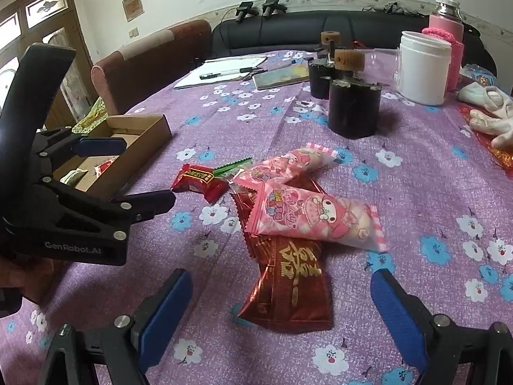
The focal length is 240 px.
**Question:** A guess about which side of the red wrapper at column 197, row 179 the pink packet at column 284, row 210 is on turned out correct. Which side was guessed, right or left?
**Answer:** Right

**Question:** Which way could the pink packet at column 284, row 210 slide in the image and risk hitting the red wrapper, right or left?
**Answer:** Left

**Question:** After rotating the image 180 degrees, would the dark red foil packet at column 290, row 298 be shown lower than the red wrapper?
**Answer:** No

**Question:** Would the red wrapper need a longer hook than the dark red foil packet at column 290, row 298 to pull it in to the camera?
**Answer:** Yes

**Question:** Assuming the red wrapper and the dark red foil packet at column 290, row 298 were identical in real size, which would cover fewer pixels, the red wrapper or the dark red foil packet at column 290, row 298?
**Answer:** The red wrapper

